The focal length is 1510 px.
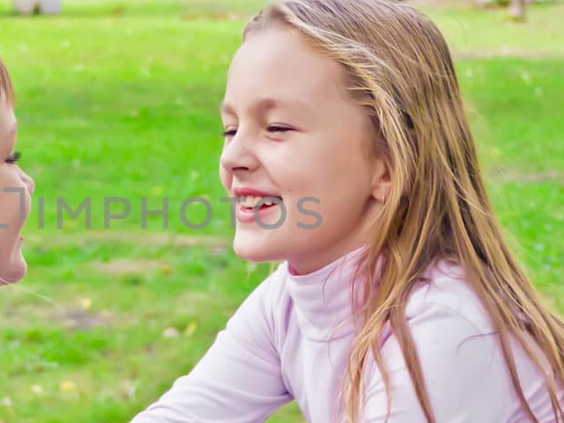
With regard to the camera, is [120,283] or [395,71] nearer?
[395,71]

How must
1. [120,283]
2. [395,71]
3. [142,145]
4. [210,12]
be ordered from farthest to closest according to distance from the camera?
[210,12], [142,145], [120,283], [395,71]

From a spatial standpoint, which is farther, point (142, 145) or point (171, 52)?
point (171, 52)

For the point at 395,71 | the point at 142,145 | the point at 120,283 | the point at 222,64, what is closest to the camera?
the point at 395,71

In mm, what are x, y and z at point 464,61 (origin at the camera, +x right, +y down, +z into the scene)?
(1826, -1513, 15537)

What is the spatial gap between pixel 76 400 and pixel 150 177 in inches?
158

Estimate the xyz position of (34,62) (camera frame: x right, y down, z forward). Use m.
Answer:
(-2.63, -1.60, 15.97)

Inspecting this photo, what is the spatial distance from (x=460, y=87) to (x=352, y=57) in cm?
25

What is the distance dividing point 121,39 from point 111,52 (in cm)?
176

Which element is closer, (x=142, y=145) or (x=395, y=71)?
(x=395, y=71)

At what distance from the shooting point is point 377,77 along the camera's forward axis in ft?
6.70

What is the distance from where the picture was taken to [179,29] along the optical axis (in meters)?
20.0

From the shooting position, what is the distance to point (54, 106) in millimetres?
12598

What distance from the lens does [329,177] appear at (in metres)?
2.07

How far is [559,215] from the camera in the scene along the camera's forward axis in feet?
27.6

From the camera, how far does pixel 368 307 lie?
2.04m

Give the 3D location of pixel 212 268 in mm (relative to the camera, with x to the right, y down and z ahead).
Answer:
(-348, 285, 7580)

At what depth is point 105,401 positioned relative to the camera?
5495mm

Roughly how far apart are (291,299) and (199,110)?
10.3 meters

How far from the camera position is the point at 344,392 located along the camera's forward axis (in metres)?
1.98

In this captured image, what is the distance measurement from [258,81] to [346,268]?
282mm

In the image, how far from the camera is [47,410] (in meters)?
5.40

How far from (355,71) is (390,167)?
0.15 meters
